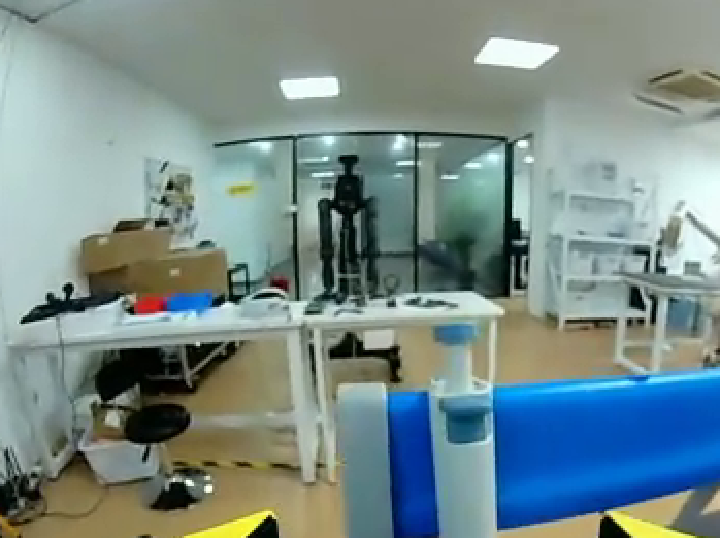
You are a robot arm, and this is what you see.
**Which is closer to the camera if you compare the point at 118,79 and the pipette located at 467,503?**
the pipette located at 467,503

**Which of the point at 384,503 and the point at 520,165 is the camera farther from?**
the point at 520,165

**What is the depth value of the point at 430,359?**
about 3.38 m

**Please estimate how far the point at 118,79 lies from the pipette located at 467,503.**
about 4.07 m

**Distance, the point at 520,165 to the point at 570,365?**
about 3.46 m

